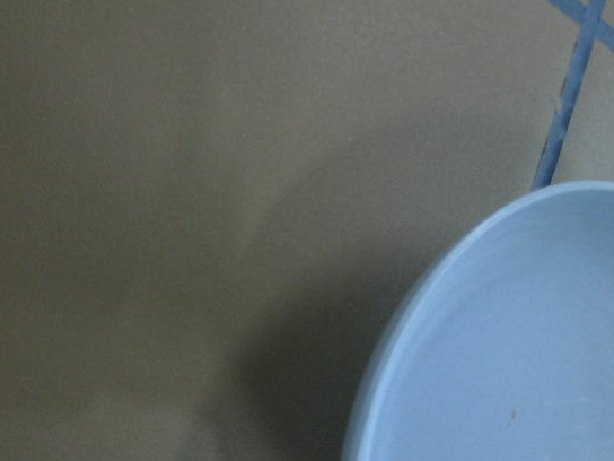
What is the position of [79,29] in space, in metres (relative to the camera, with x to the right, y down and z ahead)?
(-0.067, -0.059, 0.154)

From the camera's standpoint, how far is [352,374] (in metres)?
0.197

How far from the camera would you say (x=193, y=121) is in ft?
0.553

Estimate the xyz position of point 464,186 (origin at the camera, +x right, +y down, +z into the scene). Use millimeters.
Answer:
(64, -18, 214)

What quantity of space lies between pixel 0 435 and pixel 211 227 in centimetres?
8.6

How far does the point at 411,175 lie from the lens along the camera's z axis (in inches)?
8.01

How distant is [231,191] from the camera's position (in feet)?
0.573

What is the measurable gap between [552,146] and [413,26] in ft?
0.280

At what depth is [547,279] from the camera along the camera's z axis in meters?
0.211

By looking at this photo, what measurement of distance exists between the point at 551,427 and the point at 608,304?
0.057m

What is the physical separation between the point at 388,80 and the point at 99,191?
110 mm

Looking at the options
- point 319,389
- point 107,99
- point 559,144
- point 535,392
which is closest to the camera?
point 107,99

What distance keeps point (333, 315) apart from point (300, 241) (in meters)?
0.031

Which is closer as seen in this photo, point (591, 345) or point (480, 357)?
point (480, 357)

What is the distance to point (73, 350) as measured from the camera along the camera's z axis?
0.157 meters

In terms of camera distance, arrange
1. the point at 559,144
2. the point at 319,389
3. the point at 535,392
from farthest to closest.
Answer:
the point at 559,144, the point at 535,392, the point at 319,389

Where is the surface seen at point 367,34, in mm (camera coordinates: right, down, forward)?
(22, -72, 193)

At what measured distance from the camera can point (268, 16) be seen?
0.177 meters

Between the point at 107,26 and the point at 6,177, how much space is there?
2.10 inches

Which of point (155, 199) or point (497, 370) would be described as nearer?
point (155, 199)

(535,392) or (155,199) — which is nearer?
(155,199)

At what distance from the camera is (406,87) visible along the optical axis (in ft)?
0.659

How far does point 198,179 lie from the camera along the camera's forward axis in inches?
6.69
